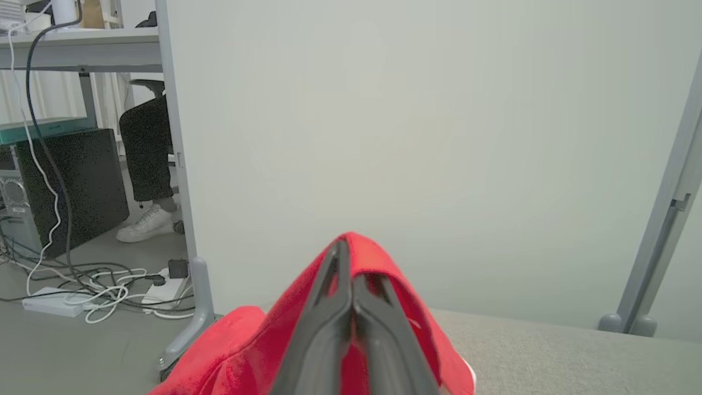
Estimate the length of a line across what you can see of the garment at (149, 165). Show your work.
Real span ≈ 42.7 cm
Opposite edges: (141, 104), (154, 199)
Apparent span = √((154 - 141)² + (199 - 104)²) = 96 px
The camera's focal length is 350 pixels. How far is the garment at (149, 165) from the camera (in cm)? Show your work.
Distance from the camera = focal length · real span / apparent span = 350 · 42.7 / 96 = 155.7 cm
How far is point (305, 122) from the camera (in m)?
0.70
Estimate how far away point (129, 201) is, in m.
1.88
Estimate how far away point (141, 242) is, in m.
1.57
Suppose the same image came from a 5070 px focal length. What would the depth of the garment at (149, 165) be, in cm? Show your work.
Distance from the camera = focal length · real span / apparent span = 5070 · 42.7 / 96 = 2255.1 cm
